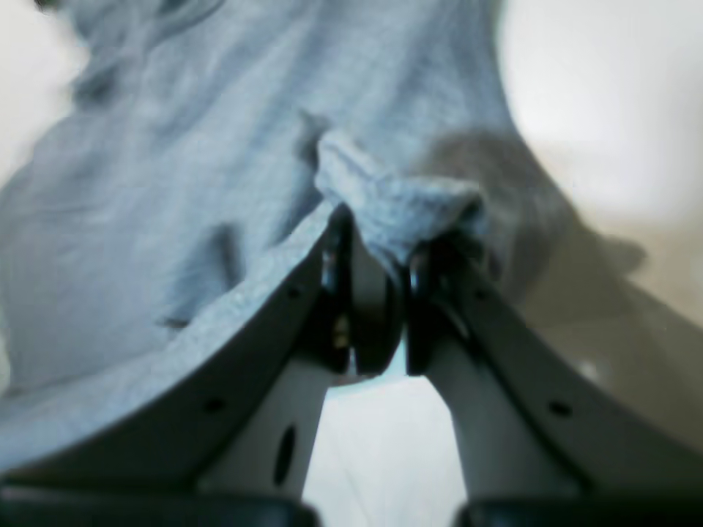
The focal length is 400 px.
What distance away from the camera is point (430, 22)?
0.586 ft

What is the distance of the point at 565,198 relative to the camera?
162 mm

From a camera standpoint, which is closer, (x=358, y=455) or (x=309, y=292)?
(x=309, y=292)

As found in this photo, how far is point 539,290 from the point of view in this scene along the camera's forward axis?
164 millimetres

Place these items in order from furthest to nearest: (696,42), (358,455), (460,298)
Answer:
1. (358,455)
2. (696,42)
3. (460,298)

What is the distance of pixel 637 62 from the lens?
14.4 centimetres

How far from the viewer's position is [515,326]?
0.237ft

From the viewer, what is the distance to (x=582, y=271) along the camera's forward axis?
16.0 cm

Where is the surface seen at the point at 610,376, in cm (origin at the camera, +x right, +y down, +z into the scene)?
(10.7, 4.7, 15.7)

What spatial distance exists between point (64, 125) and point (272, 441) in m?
0.466

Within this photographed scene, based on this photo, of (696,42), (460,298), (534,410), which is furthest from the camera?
(696,42)

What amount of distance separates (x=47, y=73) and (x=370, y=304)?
521 millimetres

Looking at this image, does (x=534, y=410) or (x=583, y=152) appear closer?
(x=534, y=410)

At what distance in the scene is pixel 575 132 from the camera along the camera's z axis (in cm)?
15.8

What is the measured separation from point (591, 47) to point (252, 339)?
17.1 cm

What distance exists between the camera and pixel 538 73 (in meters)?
0.165

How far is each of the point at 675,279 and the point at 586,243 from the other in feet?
0.111

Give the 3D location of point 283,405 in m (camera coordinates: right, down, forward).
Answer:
(-0.011, 0.024, 0.068)

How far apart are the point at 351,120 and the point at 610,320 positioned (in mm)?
152

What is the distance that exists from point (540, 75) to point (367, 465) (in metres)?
0.224

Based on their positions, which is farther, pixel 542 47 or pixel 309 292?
pixel 542 47

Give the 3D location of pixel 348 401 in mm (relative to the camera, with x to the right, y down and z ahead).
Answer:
(-1, 83, 243)

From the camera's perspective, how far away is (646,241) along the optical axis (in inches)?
5.73
